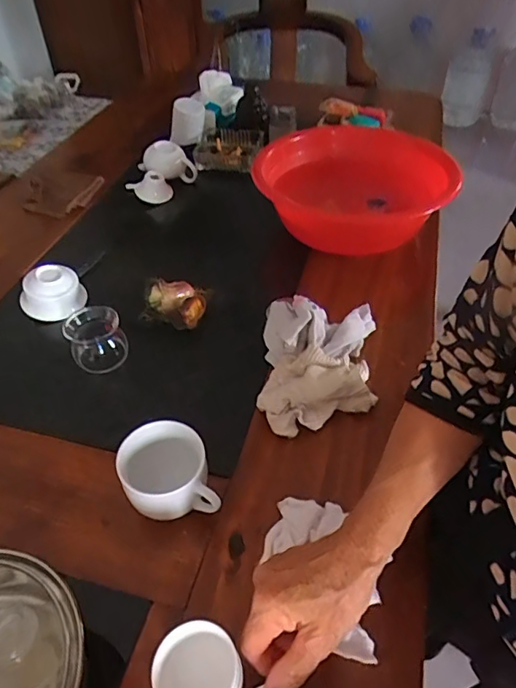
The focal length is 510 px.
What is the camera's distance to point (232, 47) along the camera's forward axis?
2.276m

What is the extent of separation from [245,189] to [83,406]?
1.961 ft

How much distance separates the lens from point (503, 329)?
1.113ft

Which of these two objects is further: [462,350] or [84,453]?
[84,453]

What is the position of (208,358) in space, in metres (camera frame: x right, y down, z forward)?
(-0.062, 0.018, 0.637)

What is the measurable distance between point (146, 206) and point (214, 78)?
38.0 cm

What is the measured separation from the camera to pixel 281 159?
817 millimetres

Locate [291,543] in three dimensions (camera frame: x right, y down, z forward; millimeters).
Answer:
(27, 164, 415)

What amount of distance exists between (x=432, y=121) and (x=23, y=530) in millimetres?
1183

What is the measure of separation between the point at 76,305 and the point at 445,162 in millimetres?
580

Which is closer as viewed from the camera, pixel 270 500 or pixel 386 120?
pixel 270 500

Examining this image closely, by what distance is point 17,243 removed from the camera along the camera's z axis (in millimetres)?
781

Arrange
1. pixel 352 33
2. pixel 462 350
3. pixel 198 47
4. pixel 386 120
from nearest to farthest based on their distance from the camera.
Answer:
pixel 462 350
pixel 386 120
pixel 352 33
pixel 198 47

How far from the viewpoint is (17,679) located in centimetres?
34.1

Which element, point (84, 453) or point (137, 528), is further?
point (84, 453)

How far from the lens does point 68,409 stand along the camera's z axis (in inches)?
22.28

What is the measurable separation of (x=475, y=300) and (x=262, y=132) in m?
0.753

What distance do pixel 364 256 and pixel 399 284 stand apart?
0.068 metres

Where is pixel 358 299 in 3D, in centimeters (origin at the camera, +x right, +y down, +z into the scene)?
(13.6, -5.9, 68.2)

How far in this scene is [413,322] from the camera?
65.6 cm

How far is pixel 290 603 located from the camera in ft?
1.069

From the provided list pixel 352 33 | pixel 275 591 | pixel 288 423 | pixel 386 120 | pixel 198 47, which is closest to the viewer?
pixel 275 591

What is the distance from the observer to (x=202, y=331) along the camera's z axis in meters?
0.680
